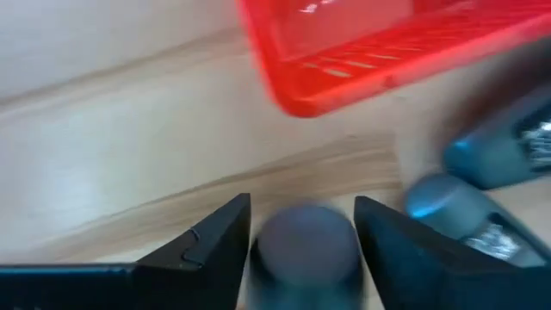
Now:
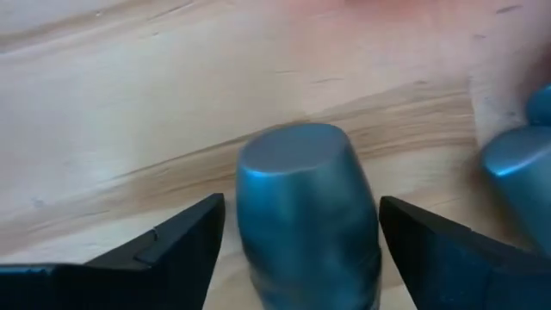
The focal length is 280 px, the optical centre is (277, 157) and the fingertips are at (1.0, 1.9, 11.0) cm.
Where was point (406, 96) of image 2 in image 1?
[339, 149]
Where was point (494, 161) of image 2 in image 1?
[416, 203]
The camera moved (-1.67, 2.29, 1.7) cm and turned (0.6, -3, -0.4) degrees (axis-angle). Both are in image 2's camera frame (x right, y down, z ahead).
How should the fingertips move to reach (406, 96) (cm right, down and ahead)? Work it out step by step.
Match in image 1: (339, 149)
Lens distortion: small
With the camera's turn undone = (339, 149) rotated by (-0.6, 3, 0.4) degrees = (355, 152)
Parallax in y = 152 − 96 = 56 px
Pixels from centre = 152 − 157 = -5 px
Depth = (focal length × move down − pixels from centre × move ahead) / parallax = (280 × 2.29 − (-5) × 1.7) / 56 = (641.2 − (-8.5)) / 56 = 649.7 / 56 = 11.6 cm
Right of the camera = (x − centre x) × depth / focal length = (406 − 277) × 11.6 / 280 = 5.3 cm
Down from the camera = (y − centre y) × depth / focal length = (96 − 157) × 11.6 / 280 = -2.5 cm
Offset = (right, down, depth) − fingertips = (5.3, -2.5, 11.6) − (1.0, 1.9, 11.0) = (4.3, -4.4, 0.6) cm
Between the fingers? no
